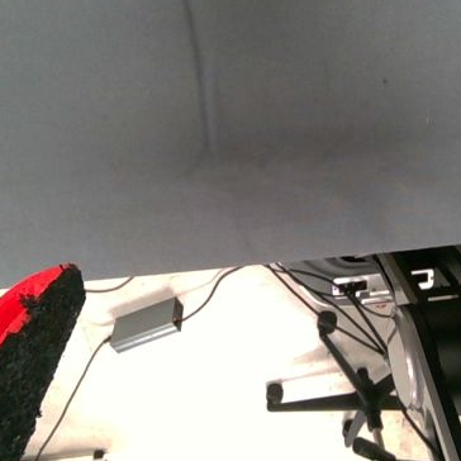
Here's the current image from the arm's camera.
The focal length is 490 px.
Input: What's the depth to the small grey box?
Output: 1.40 m.
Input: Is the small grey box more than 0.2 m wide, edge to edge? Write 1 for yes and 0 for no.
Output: 0
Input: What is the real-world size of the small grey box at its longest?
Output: 0.21 m.
